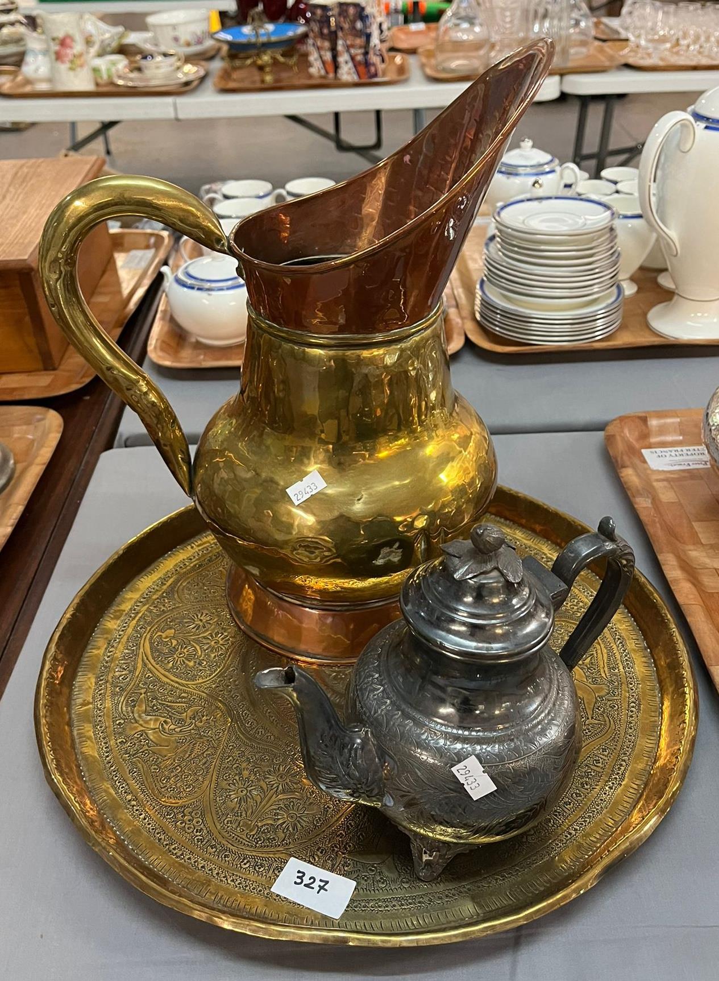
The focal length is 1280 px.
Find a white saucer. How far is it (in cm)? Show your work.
Pixel: (554, 314)
Edges: (482, 294), (620, 303)
Size in the image = sqrt((620 - 482)**2 + (303 - 294)**2) = 138 px
Actual size ~ 15.8 cm
Distance from the camera = focal length * actual size / size in the image = 1280 * 15.8 / 138 = 146.6 cm
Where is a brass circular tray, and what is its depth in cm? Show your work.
Pixel: (251, 793)
Edges: (35, 724), (678, 788)
Size in the image = sqrt((678 - 35)**2 + (788 - 724)**2) = 646 px
Actual size ~ 44.5 cm
Distance from the camera = focal length * actual size / size in the image = 1280 * 44.5 / 646 = 88.2 cm
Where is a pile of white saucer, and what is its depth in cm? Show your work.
Pixel: (551, 270)
Edges: (528, 343), (575, 198)
Size in the image = sqrt((575 - 528)**2 + (343 - 198)**2) = 152 px
Actual size ~ 17.1 cm
Distance from the camera = focal length * actual size / size in the image = 1280 * 17.1 / 152 = 144.0 cm
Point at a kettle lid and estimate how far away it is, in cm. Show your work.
Pixel: (479, 600)
Edges: (404, 584), (553, 616)
Size in the image = sqrt((553 - 404)**2 + (616 - 584)**2) = 152 px
Actual size ~ 8.9 cm
Distance from the camera = focal length * actual size / size in the image = 1280 * 8.9 / 152 = 74.9 cm
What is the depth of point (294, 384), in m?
0.85
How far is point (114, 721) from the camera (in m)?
0.92
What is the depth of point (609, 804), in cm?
85.3
